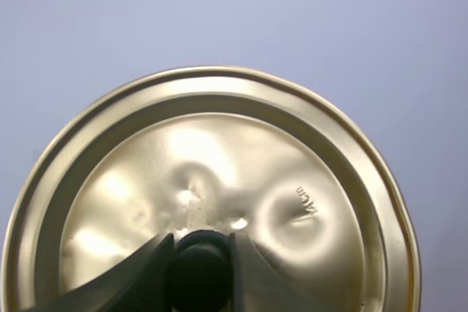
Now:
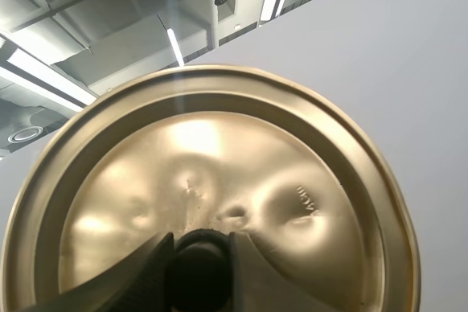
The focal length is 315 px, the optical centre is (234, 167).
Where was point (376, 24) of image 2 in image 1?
out of view
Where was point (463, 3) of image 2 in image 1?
out of view
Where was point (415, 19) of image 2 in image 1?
out of view
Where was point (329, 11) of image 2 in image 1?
out of view
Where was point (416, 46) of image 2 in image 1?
out of view
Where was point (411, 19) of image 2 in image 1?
out of view
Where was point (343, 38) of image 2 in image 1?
out of view
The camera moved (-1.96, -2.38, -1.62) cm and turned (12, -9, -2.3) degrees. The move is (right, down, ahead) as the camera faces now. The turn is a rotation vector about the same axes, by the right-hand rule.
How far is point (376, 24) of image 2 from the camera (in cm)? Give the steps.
Match in image 1: out of view, so can't triangulate
Estimated depth: about 34.2 cm
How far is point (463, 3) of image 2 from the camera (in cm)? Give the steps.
Match in image 1: out of view, so can't triangulate
Estimated depth: about 33.8 cm
